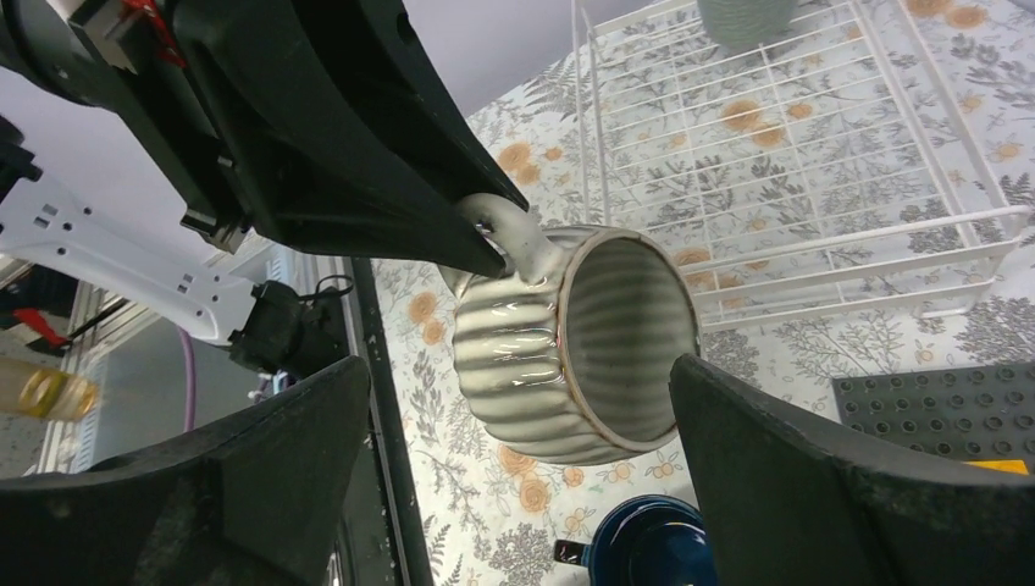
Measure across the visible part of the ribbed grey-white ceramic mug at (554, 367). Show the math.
Actual size ≈ 9.1 cm
Edge pixels: (531, 456), (591, 225)
Size in the image = √((591 - 531)² + (456 - 225)²) = 239 px
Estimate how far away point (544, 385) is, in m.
0.18
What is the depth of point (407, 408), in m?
0.56
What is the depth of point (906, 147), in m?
0.46
